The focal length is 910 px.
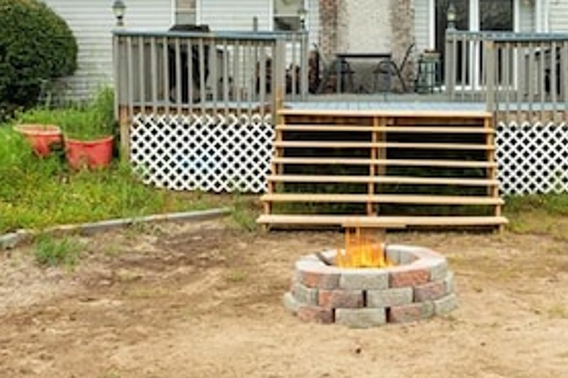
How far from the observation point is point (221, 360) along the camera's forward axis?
4.91 m

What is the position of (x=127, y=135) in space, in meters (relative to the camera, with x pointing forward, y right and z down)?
(11.06, -1.89, -0.65)

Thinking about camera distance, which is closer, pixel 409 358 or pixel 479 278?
pixel 409 358

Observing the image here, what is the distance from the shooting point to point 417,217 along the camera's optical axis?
9039mm

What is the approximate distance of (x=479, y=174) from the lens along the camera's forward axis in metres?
10.5

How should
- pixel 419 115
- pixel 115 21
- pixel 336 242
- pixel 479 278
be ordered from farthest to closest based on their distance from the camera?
pixel 115 21 → pixel 419 115 → pixel 336 242 → pixel 479 278

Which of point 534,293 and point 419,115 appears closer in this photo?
point 534,293

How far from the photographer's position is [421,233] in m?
8.85

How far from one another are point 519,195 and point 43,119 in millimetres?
6253

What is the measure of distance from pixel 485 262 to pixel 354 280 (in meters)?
2.26

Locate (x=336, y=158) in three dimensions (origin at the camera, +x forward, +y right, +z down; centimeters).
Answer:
(1020, 59, -35)

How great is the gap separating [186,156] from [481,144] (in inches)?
137

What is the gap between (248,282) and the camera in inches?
268

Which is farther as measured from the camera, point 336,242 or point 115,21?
point 115,21

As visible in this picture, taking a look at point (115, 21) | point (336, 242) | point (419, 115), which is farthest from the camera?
point (115, 21)

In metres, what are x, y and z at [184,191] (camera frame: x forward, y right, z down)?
(10.83, -1.17, 0.02)

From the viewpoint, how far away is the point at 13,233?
26.7 feet

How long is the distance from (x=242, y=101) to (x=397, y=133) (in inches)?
76.3

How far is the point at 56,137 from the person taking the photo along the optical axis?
11019 mm

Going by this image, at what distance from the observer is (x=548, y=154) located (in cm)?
1074

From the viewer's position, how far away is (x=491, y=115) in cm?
1053

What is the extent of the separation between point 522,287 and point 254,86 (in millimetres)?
5389

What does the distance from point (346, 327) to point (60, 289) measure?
92.6 inches
